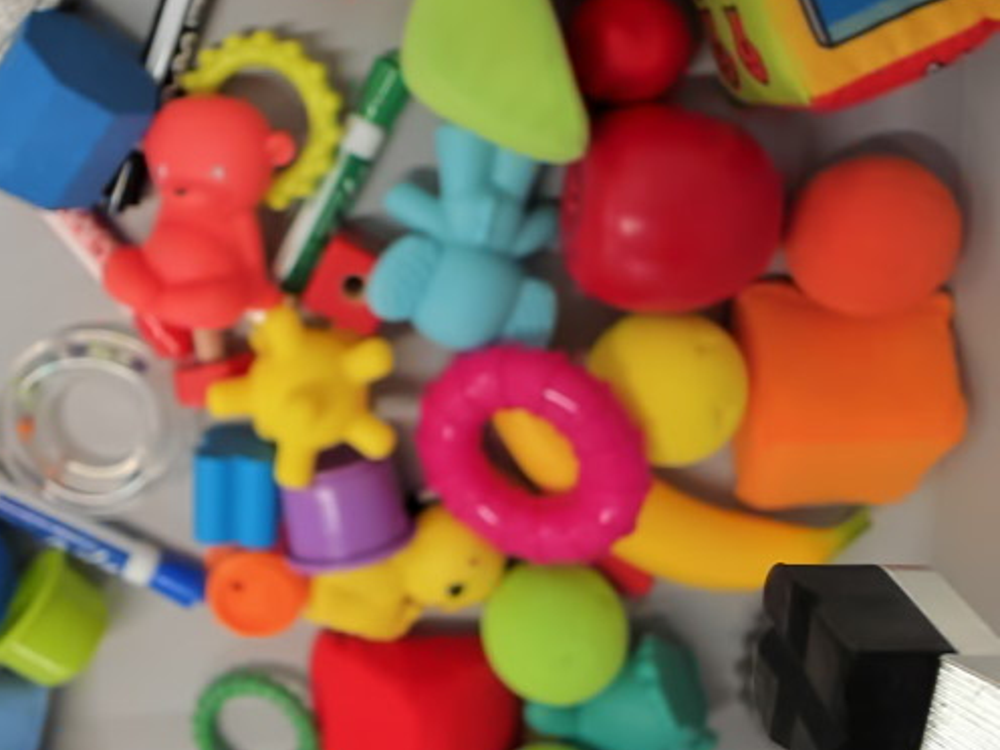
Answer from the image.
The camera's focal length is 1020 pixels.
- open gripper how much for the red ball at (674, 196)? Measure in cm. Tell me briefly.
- The width of the red ball at (674, 196) is 7.6 centimeters.
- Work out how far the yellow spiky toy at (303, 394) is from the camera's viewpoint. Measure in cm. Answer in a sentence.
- Seen from the camera, the yellow spiky toy at (303, 394) lies at a depth of 39.1 centimeters.
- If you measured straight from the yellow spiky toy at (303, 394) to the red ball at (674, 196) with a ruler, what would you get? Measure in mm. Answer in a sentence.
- The distance from the yellow spiky toy at (303, 394) to the red ball at (674, 196) is 153 millimeters.
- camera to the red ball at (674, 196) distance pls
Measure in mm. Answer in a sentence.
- The z-distance from the camera to the red ball at (674, 196) is 348 millimeters.
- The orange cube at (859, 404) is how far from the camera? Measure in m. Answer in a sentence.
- The camera is separated from the orange cube at (859, 404) by 0.398 meters.
